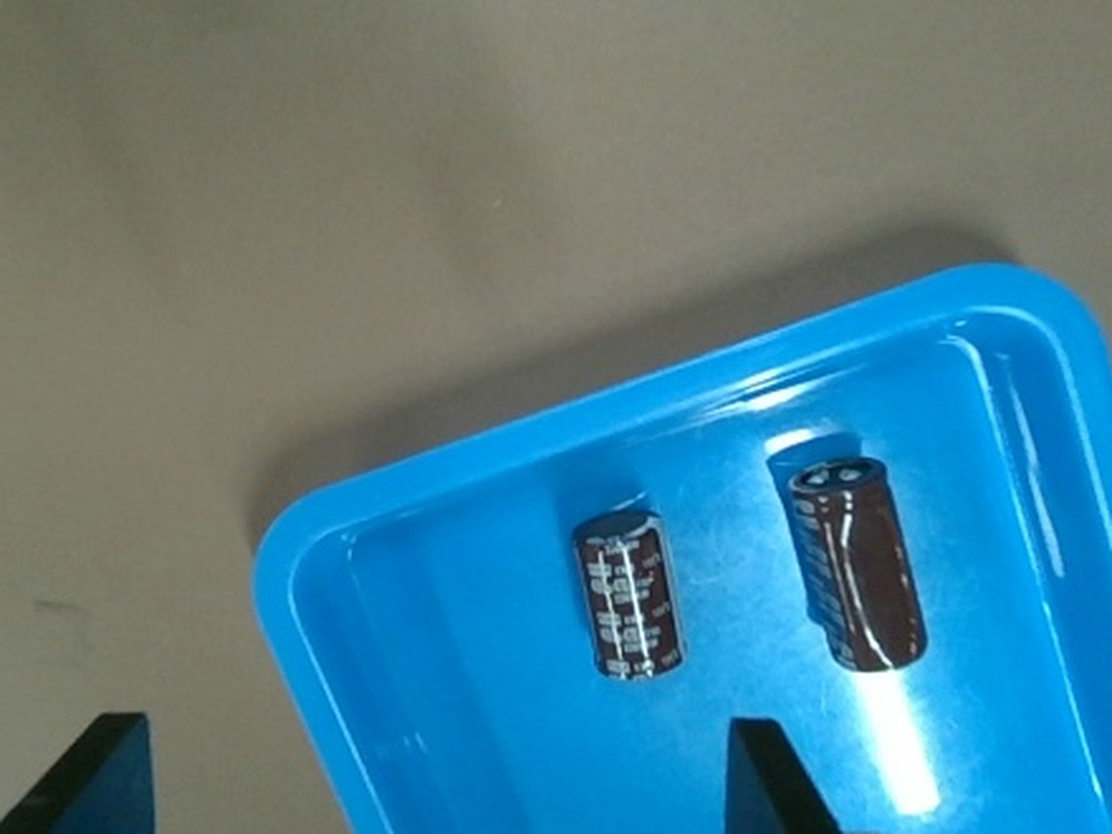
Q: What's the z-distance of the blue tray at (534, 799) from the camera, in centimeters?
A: 34.8 cm
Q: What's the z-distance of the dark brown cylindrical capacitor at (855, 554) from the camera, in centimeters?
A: 29.3 cm
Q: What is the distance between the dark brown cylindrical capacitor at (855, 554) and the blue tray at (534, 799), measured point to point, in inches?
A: 5.7 in
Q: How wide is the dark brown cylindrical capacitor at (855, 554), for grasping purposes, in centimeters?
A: 3.2 cm
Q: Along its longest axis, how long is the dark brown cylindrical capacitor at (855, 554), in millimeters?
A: 65 mm
